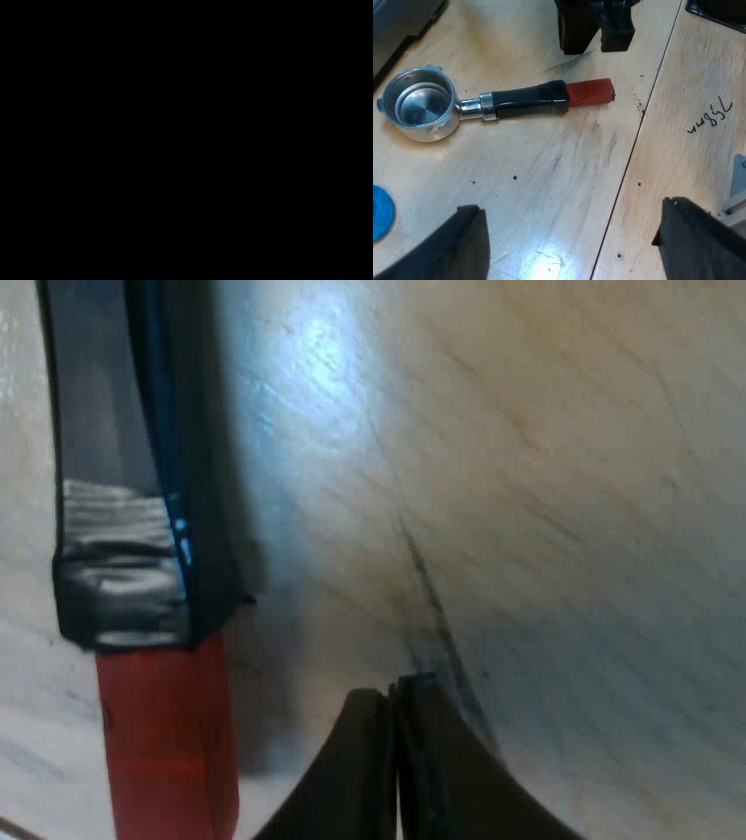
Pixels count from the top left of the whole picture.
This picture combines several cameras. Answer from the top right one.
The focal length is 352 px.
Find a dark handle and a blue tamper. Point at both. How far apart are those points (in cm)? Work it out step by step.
Dark handle: at (525, 100), depth: about 32.9 cm
Blue tamper: at (380, 213), depth: about 27.7 cm
Gap across the image: about 14.4 cm
Depth gap = 32.9 - 27.7 = 5.2 cm
Straight-line distance = sqrt(gap across the image^2 + depth gap^2) = sqrt(14.4^2 + 5.2^2) = 15.3 cm
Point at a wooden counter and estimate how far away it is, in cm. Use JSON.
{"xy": [565, 175], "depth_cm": 32.7}
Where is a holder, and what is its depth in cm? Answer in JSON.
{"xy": [498, 102], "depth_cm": 32.6}
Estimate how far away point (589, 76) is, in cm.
37.8
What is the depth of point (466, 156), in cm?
32.4
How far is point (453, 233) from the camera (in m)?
0.10
